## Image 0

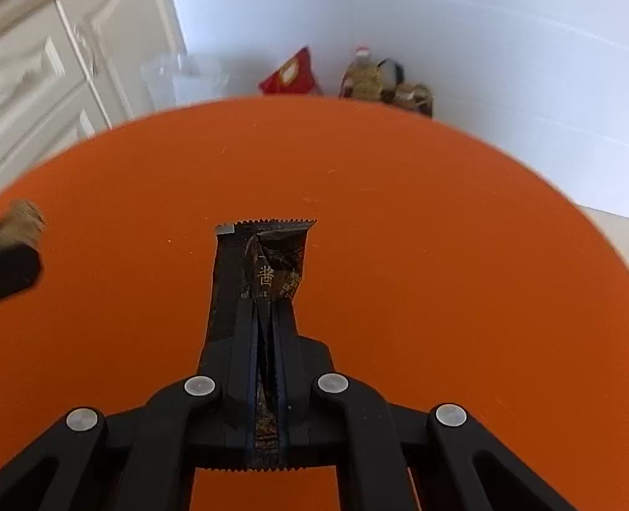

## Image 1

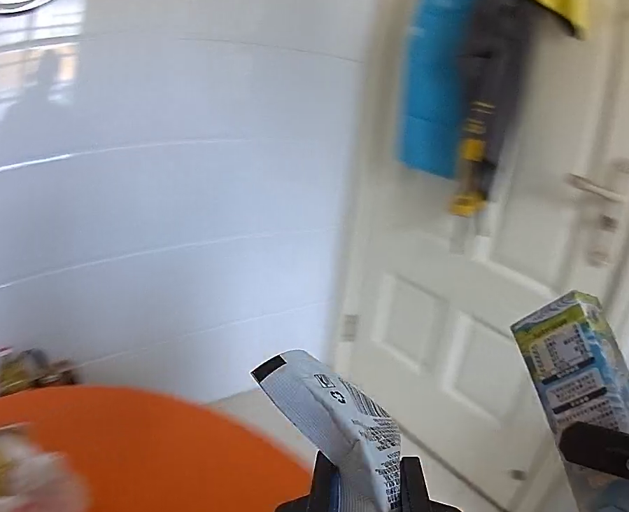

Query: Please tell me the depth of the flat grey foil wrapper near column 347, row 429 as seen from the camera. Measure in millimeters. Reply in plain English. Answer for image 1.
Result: Its depth is about 101 millimeters.
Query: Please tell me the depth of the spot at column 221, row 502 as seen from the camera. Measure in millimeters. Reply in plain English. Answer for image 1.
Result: Its depth is about 356 millimeters.
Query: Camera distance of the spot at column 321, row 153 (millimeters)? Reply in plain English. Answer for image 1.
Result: It's about 1241 millimeters away.
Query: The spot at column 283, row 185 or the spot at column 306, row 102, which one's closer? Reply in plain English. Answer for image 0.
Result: The spot at column 283, row 185 is nearer the lens.
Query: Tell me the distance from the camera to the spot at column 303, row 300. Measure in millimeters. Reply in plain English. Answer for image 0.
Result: 192 millimeters.
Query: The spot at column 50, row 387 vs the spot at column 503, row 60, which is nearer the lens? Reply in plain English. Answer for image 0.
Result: The spot at column 50, row 387 is closer.
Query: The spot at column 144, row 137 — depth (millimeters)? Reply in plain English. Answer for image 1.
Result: Close to 1008 millimeters.
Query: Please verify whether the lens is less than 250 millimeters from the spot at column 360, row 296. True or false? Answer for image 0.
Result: True.
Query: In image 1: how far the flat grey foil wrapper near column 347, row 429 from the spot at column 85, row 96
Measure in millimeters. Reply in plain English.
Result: Somewhere around 1075 millimeters.
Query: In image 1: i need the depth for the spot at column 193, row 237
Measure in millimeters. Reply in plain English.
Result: It's about 1159 millimeters away.
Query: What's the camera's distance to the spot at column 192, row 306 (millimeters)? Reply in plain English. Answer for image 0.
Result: About 191 millimeters from the camera.
